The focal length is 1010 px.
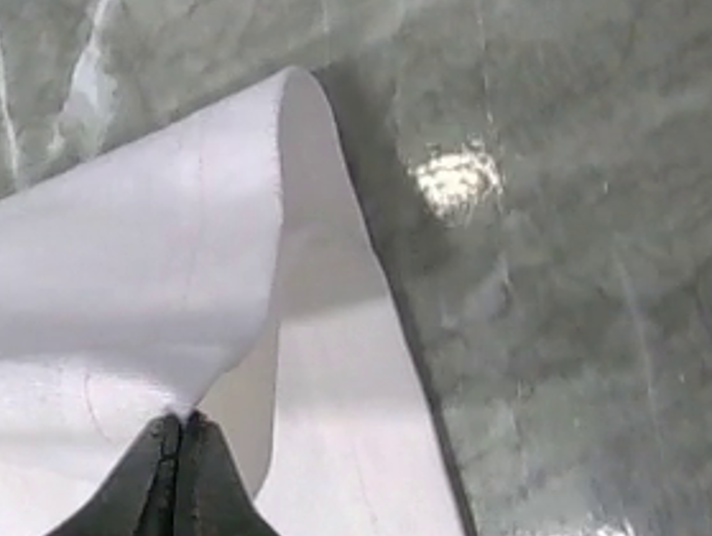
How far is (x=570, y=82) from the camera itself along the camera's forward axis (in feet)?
0.631

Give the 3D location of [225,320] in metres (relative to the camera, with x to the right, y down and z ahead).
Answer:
(-0.027, 0.011, 0.202)

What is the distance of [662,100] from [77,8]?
0.130 m

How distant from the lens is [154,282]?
0.711 feet

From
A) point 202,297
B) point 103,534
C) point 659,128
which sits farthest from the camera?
point 202,297

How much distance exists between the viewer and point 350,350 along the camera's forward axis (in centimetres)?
21.5

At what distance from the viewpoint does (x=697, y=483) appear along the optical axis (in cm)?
19.3

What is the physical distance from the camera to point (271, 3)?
0.212 metres

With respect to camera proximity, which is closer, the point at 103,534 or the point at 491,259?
the point at 103,534

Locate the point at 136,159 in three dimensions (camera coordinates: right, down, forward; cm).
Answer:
(-5.0, -2.5, 22.6)

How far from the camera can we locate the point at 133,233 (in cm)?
22.3

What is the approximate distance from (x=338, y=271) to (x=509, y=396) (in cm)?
4.3

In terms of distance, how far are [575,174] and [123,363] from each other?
9.5 cm

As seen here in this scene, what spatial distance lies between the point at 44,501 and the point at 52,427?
51mm

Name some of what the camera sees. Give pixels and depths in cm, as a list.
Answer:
- white cloth (72, 327): 22.5 cm

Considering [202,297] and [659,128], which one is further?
[202,297]

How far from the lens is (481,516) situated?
21.0 centimetres

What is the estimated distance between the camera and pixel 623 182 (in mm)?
191
